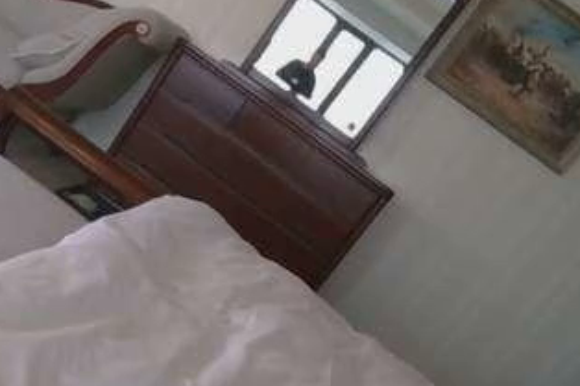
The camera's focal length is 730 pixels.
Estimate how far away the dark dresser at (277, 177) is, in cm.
324.9
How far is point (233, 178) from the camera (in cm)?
327.1
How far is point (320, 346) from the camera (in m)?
1.396
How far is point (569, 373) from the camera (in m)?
3.649
